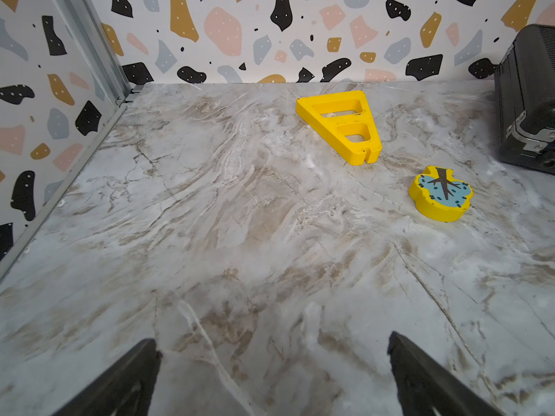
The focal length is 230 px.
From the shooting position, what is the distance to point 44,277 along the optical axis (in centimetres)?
18.8

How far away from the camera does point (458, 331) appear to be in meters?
0.161

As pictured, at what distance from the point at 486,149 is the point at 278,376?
1.057 ft

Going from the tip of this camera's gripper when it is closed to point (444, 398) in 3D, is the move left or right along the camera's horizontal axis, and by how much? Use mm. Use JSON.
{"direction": "right", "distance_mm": 47}

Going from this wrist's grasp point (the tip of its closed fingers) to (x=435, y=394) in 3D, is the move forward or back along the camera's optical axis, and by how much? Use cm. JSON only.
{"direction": "back", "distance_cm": 2.8}

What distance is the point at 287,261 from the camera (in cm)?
19.5

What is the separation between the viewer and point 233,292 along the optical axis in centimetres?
18.0

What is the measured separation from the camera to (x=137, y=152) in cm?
28.9

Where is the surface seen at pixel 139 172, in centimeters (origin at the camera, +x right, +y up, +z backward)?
(-15.8, 3.8, -26.6)

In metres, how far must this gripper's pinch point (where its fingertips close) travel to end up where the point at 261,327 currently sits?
0.076

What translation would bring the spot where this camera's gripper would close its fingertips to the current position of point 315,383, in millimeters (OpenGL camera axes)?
(26, -50, -50)

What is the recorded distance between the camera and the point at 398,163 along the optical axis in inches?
10.54

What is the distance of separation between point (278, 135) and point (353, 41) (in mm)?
223

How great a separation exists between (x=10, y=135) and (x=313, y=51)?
0.421 meters

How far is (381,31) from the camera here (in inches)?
15.01

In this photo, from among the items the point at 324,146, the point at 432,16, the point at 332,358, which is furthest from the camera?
the point at 432,16

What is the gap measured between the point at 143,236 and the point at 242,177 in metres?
0.111

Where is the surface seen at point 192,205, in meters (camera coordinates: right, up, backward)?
(-0.085, 0.002, -0.234)

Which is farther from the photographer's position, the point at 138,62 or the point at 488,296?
the point at 138,62

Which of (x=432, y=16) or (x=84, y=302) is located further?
(x=432, y=16)

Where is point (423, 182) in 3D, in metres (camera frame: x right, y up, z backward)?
(0.140, 0.023, -0.228)

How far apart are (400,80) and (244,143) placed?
0.323 meters

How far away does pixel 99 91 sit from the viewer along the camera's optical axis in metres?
0.384

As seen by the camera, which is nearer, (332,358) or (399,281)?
(332,358)

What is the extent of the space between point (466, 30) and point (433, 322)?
0.439 m

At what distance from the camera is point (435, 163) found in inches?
10.50

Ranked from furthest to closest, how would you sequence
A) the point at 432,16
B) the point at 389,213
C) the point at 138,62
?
the point at 138,62 > the point at 432,16 > the point at 389,213
